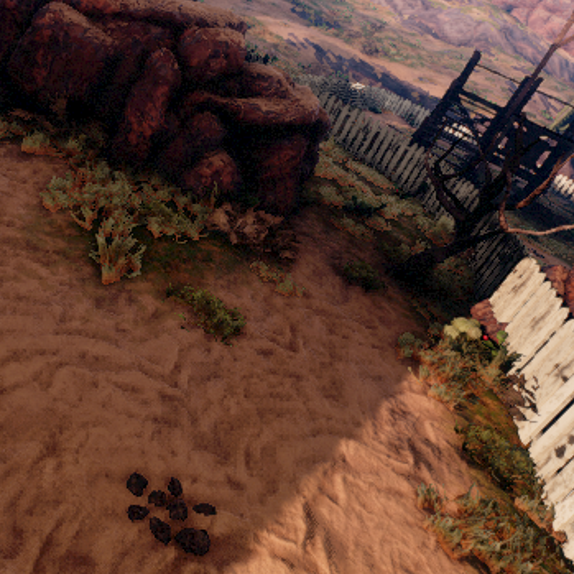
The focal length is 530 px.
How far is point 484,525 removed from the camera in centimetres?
411

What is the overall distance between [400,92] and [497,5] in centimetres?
2520

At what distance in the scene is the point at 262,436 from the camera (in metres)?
3.68

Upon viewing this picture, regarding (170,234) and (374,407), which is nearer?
(374,407)

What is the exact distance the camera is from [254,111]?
21.7 ft

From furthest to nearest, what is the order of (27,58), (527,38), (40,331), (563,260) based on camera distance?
1. (527,38)
2. (563,260)
3. (27,58)
4. (40,331)

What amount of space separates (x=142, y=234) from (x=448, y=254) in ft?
13.4

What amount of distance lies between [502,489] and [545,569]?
640 mm

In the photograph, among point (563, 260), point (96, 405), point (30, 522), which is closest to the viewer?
point (30, 522)

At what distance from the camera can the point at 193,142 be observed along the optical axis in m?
6.48

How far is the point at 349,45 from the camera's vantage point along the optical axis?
113 feet

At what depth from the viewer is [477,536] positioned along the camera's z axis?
13.0 feet

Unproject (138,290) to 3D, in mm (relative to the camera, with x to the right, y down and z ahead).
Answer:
(-1287, 20, 4357)

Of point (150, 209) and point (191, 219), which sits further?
point (191, 219)

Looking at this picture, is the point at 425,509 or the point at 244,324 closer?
the point at 425,509

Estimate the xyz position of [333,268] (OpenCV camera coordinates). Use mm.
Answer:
(513, -253, 6777)

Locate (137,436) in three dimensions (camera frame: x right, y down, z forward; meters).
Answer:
(-0.92, 0.89, 3.12)

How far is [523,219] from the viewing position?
15.8 m

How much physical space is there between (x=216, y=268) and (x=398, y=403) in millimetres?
2095

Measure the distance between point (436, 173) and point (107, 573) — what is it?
649 centimetres

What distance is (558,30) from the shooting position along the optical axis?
47845 millimetres

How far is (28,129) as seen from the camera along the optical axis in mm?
5913

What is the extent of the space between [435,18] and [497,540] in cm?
4931
